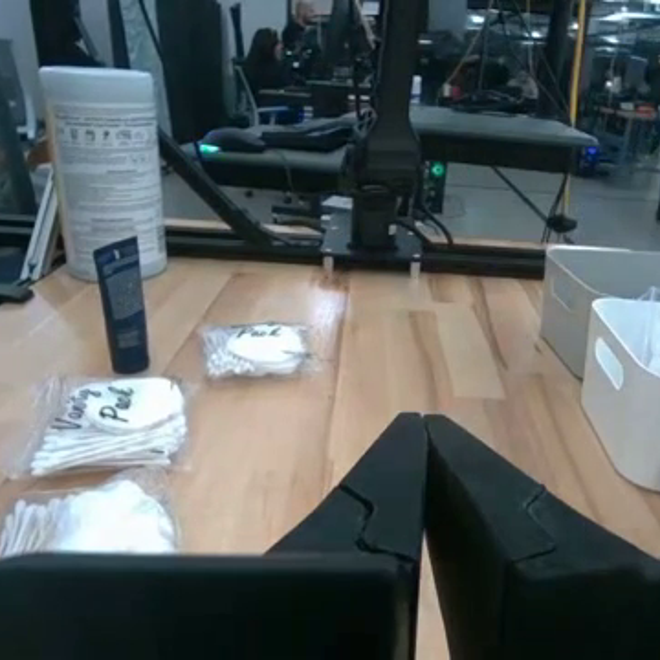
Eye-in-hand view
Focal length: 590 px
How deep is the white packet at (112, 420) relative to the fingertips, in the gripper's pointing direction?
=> 22.1 cm
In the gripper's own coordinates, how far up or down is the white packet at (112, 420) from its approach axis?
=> 11.9 cm down
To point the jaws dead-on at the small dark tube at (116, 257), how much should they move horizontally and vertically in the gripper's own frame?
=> 19.9 cm left, then 4.3 cm down
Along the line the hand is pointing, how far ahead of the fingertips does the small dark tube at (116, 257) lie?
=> 32.6 cm
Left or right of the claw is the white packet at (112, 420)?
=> left
